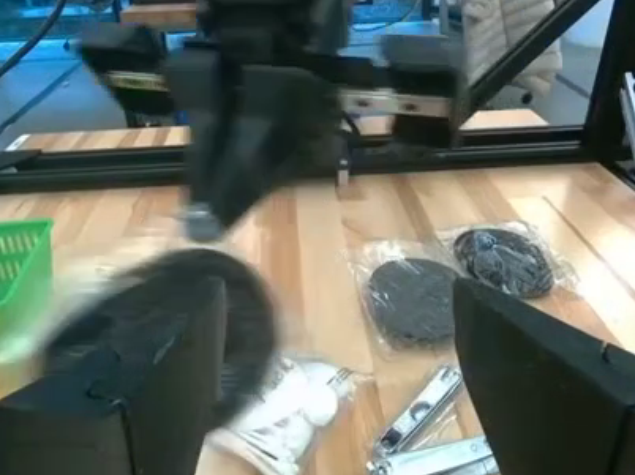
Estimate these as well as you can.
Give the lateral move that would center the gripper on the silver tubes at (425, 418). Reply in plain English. Compared with the fingertips, the silver tubes at (425, 418) sits off to the side by 65mm right.
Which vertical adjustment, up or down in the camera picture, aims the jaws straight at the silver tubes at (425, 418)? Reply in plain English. To face the silver tubes at (425, 418) head-on, the arm should shift in its camera frame down.
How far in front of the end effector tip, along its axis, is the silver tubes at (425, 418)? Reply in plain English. The gripper's remaining advance to be level with the silver tubes at (425, 418) is 151mm.
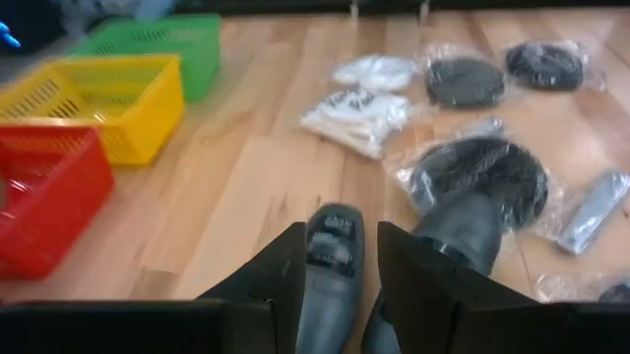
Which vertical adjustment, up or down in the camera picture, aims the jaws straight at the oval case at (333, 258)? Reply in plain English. To face the oval case at (333, 258) head-on, the arm should shift in its camera frame down.
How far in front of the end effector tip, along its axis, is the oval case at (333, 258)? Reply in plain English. The gripper's remaining advance to be level with the oval case at (333, 258) is 50mm.
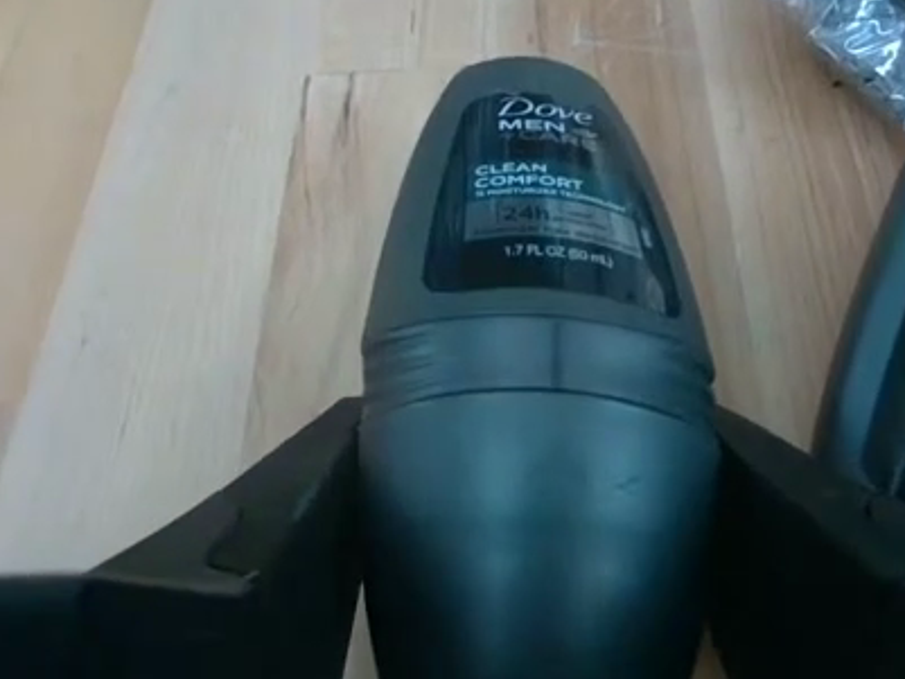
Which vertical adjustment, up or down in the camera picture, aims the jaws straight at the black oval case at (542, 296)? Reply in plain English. To face the black oval case at (542, 296) head-on, the arm should shift in its camera frame up.
